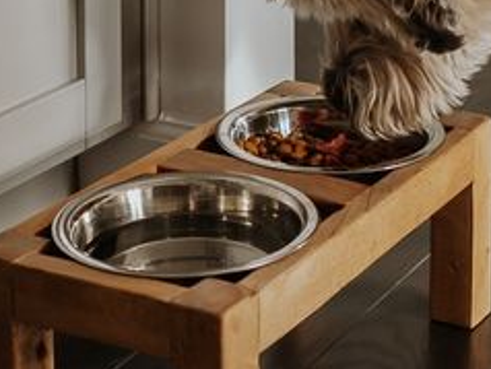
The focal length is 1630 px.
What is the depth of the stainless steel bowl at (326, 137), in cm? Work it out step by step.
Endpoints: (217, 124), (436, 148)
Actual span ≈ 29.3 cm
Span in pixels = √((436 − 217)² + (148 − 124)²) = 220 px
Depth = focal length × actual span / span in pixels = 1630 × 29.3 / 220 = 217.1 cm
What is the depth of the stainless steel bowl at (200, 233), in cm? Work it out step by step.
Endpoints: (51, 226), (317, 226)
Actual span ≈ 32.0 cm
Span in pixels = 317 − 51 = 266 px
Depth = focal length × actual span / span in pixels = 1630 × 32.0 / 266 = 196.1 cm
